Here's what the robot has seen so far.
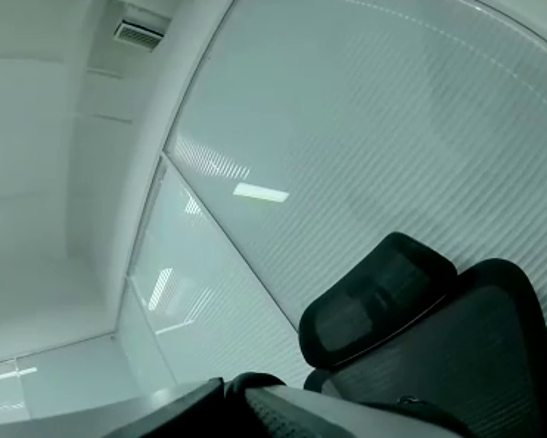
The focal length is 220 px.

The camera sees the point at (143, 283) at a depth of 4.9 ft.
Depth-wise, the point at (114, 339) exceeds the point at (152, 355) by 2.1 ft.
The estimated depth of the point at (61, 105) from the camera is 4.8 ft.
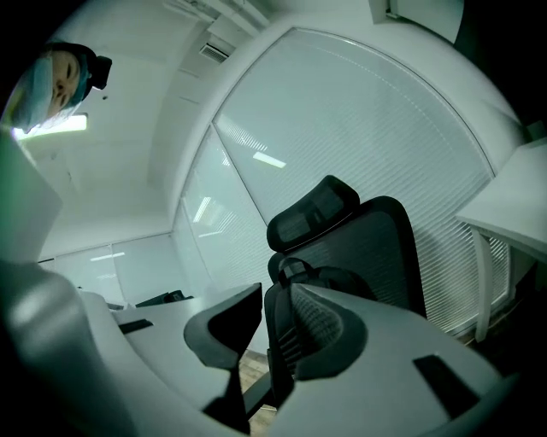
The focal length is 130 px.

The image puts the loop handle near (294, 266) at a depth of 1.1 ft.
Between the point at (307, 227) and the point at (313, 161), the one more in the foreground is the point at (307, 227).
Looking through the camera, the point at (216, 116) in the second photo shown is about 3.3 ft away.
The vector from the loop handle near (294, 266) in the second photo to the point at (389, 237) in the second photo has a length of 0.9 ft.
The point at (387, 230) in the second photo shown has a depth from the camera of 1.0 ft.
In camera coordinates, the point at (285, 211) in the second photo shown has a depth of 1.8 ft.
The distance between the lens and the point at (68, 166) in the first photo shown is 5.9 ft.
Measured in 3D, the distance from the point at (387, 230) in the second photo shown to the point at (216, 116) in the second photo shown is 5.0 ft.
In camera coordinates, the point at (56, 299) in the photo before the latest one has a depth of 6.4 ft.
